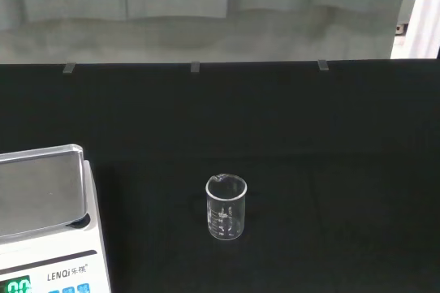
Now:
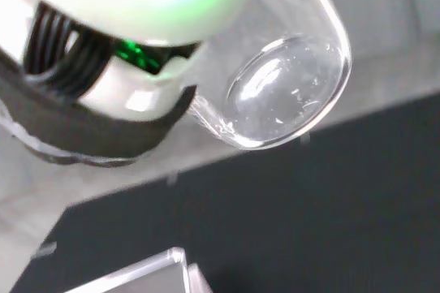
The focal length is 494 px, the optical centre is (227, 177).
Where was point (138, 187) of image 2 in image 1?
[34, 67]
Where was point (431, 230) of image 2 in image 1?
[263, 173]
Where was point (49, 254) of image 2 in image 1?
out of view
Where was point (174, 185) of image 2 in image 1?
[70, 75]
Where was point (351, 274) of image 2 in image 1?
[202, 190]
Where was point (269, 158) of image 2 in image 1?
[161, 79]
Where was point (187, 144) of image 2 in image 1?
[84, 34]
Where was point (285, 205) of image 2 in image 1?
[166, 125]
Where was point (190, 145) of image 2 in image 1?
[87, 37]
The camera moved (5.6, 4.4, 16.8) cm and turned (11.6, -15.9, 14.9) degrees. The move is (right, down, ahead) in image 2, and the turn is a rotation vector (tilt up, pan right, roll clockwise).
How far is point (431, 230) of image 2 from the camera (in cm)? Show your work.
Match in image 1: (263, 173)
Lens distortion: small
Corrected for the turn = (263, 173) rotated by (-11.6, 15.9, -14.9) degrees = (419, 248)
Parallax in y = 248 − 230 = 18 px
Pixels from centre = 248 − 177 = 71 px
Depth = (focal length × move down − pixels from centre × move ahead) ÷ parallax = (494 × 4.4 − 71 × 16.8) ÷ 18 = (2173.6 − 1192.8) ÷ 18 = 980.8 ÷ 18 = 54.5 cm
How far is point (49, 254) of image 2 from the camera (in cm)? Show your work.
Match in image 1: out of view, so can't triangulate
Depth ≈ 83.8 cm
